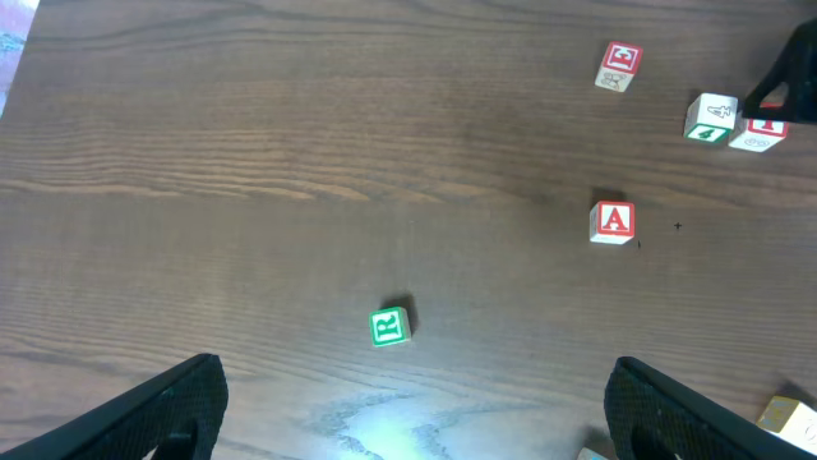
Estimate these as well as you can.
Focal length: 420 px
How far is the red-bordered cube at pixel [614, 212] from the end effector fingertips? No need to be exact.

31 centimeters

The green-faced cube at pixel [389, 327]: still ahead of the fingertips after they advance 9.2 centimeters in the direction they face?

Yes

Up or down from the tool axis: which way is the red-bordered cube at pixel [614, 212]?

Down

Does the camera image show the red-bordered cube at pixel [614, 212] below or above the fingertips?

Above

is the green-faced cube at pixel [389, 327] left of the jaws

Yes

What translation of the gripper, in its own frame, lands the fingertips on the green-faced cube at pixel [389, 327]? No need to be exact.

Left 2 centimeters; down 16 centimeters; forward 22 centimeters

